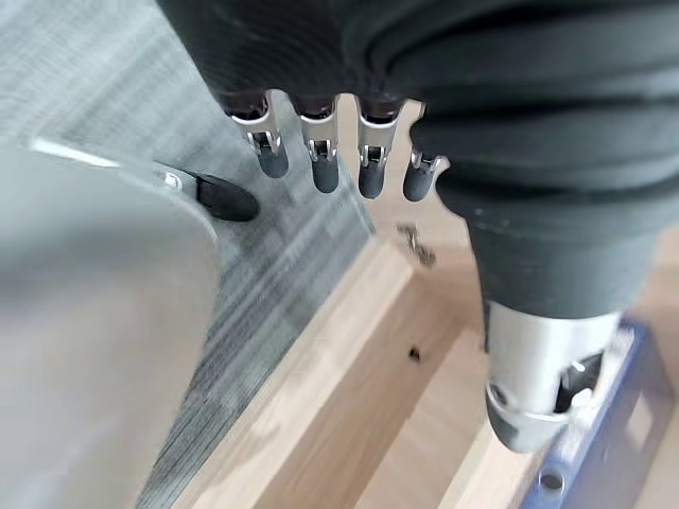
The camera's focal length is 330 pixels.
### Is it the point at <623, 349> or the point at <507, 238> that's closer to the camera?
point at <507, 238>

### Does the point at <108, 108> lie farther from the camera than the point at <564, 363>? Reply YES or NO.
YES

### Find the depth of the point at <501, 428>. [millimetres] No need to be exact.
90

